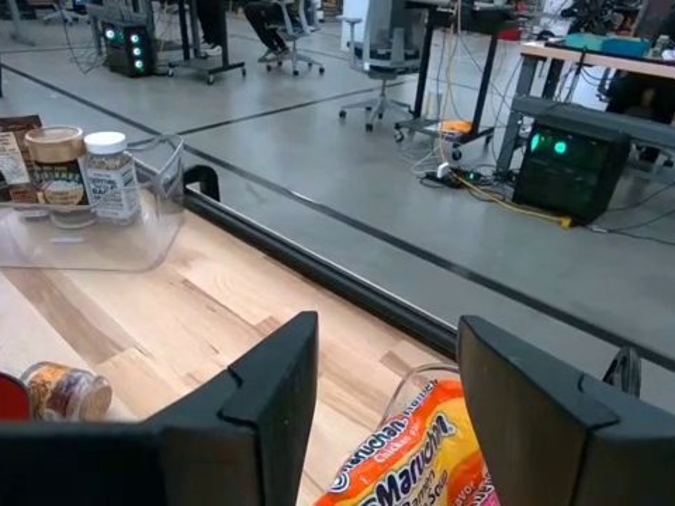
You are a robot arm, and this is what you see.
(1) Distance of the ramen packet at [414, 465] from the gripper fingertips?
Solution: I estimate 0.156 m.
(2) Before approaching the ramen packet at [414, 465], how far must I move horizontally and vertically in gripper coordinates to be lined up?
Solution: Go 0.023 m to the right and 0.128 m down.
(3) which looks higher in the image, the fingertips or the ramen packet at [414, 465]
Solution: The fingertips are higher in the image.
